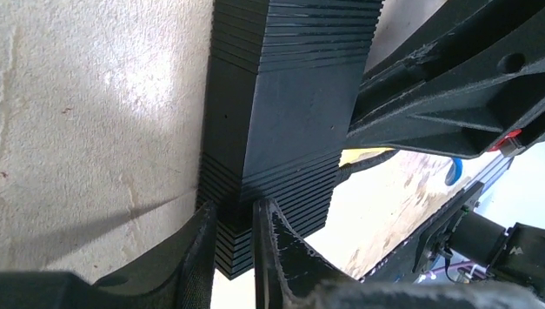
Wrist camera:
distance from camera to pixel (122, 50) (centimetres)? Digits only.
11.0
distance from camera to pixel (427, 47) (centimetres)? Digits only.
17.3
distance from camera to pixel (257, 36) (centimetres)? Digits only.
11.6
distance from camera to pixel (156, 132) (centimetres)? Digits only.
13.1
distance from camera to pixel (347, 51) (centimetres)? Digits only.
14.7
